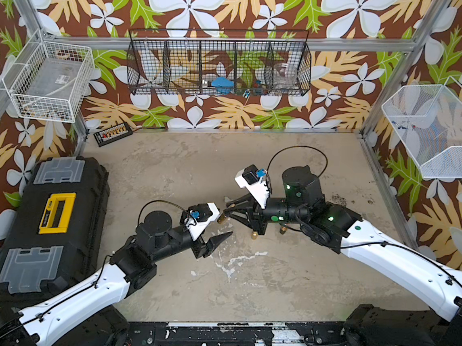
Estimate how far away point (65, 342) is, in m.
0.486
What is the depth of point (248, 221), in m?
0.673
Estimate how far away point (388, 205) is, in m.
1.038
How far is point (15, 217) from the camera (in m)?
0.790
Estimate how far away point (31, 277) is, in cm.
69.2
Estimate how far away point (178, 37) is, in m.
0.930
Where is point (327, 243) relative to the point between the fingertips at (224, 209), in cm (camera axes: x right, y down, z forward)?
18.7, 3.8, -15.6
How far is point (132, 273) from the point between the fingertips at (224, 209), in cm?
25.3
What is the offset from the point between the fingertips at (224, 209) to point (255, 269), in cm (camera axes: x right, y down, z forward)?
9.9, 20.6, 16.3
